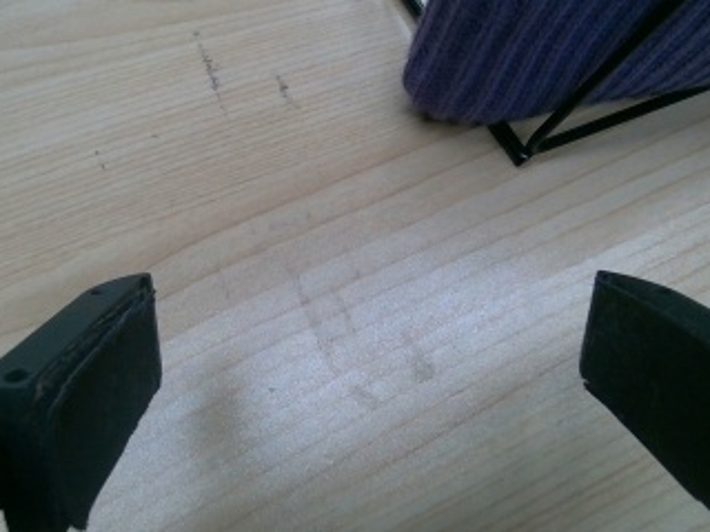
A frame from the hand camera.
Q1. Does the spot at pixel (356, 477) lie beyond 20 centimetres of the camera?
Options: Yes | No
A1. No

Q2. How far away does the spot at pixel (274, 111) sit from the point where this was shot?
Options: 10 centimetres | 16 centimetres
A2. 16 centimetres

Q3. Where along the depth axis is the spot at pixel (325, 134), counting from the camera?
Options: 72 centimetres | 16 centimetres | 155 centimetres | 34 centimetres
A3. 16 centimetres

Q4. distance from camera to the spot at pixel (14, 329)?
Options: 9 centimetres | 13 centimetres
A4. 13 centimetres

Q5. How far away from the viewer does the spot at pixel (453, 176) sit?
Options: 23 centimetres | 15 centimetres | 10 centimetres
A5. 15 centimetres

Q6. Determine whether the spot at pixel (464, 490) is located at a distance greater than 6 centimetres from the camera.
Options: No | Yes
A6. Yes

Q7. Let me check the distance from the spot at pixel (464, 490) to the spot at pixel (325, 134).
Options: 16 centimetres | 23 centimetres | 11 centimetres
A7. 11 centimetres

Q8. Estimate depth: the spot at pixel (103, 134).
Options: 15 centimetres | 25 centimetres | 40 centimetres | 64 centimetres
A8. 15 centimetres

